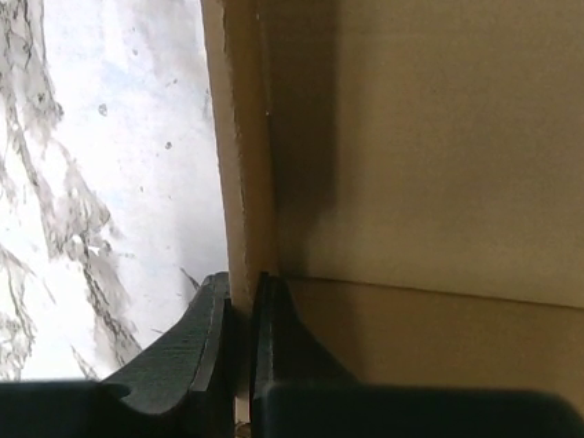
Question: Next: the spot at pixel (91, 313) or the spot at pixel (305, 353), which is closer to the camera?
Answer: The spot at pixel (305, 353)

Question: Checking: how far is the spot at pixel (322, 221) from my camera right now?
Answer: Approximately 18 centimeters

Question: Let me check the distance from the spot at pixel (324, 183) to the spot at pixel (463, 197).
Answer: Approximately 4 centimeters

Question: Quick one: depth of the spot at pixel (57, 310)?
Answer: Approximately 26 centimeters

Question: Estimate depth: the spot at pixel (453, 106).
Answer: Approximately 15 centimeters

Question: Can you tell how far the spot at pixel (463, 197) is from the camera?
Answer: Approximately 16 centimeters

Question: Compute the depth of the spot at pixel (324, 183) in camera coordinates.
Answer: Approximately 17 centimeters

